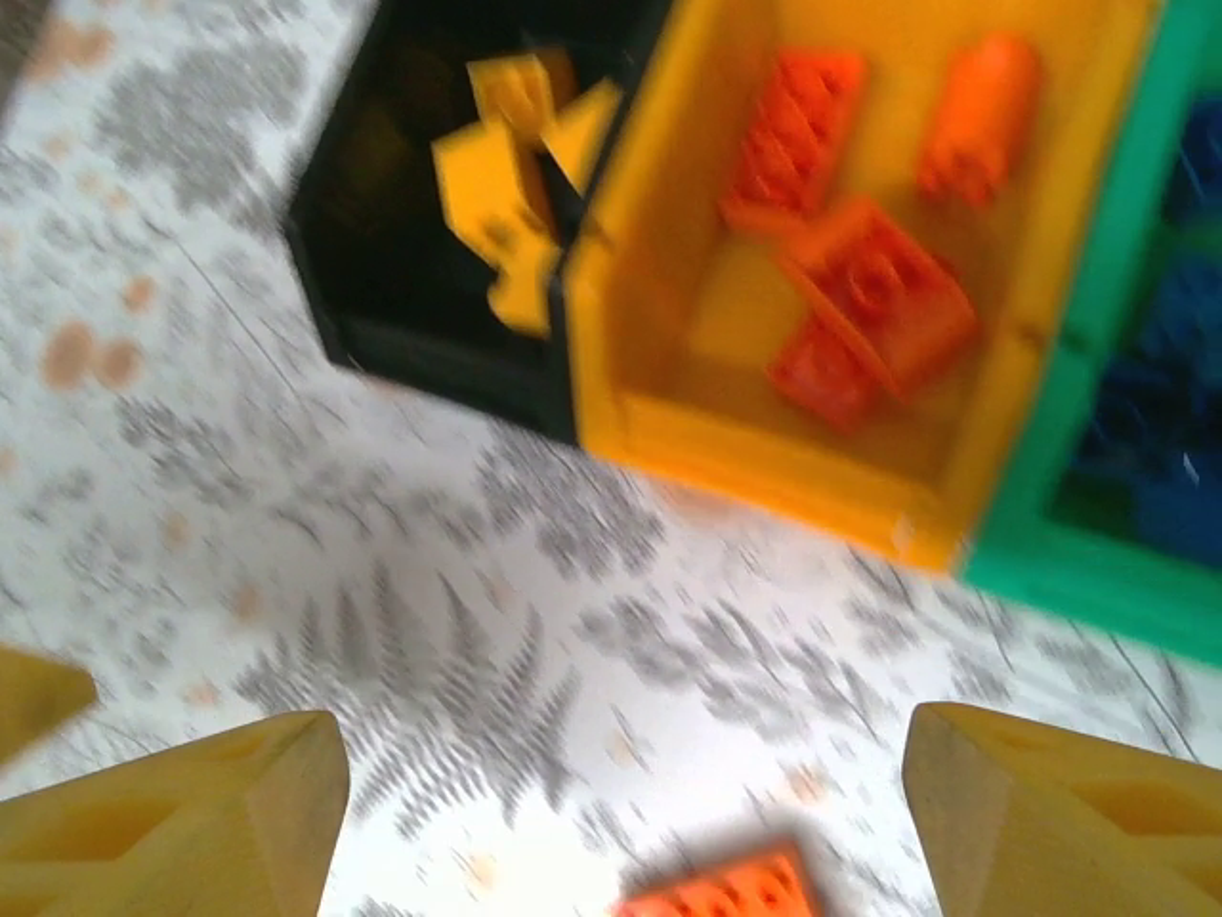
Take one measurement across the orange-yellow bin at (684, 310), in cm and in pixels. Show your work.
Real size: about 12.4 cm
Opposite edges: (616, 146), (1064, 292)
Size in the image = sqrt((1064 - 616)^2 + (292 - 146)^2) = 471 px
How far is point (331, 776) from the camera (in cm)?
9.0
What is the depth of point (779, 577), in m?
0.254
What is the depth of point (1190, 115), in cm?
21.4
